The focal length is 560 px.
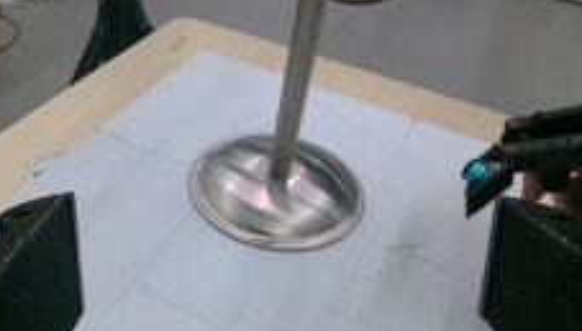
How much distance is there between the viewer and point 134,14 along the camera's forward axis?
1.41 m

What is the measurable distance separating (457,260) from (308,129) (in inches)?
7.47

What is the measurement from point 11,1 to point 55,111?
178.8cm

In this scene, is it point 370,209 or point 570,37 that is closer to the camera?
point 370,209

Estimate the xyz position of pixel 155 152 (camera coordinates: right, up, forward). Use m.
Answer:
(-0.122, 0.011, 0.487)

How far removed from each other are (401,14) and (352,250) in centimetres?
218.3

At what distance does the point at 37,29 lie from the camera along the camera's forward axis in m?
1.92

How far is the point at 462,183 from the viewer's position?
1.707 feet

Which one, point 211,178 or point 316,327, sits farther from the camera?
point 211,178

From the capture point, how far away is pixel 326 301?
0.39m

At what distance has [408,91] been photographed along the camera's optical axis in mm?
675

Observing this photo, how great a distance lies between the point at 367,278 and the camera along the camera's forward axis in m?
0.41

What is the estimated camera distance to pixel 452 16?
2518mm

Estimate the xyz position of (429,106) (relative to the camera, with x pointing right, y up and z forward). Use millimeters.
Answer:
(151, 64, 646)

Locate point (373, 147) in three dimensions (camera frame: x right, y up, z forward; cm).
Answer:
(7.6, 1.6, 54.5)

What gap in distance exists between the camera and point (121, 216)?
419mm

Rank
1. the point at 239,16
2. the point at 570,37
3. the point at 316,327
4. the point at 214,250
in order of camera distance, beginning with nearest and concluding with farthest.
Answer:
the point at 316,327 → the point at 214,250 → the point at 239,16 → the point at 570,37

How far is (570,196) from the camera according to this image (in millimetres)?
388

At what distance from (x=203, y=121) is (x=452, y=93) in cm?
157.8

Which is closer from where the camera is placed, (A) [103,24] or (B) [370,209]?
(B) [370,209]

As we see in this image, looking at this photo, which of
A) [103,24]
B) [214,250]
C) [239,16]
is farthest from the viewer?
[239,16]

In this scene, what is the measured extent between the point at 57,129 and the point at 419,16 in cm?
217.2

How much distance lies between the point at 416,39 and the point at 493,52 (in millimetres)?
299
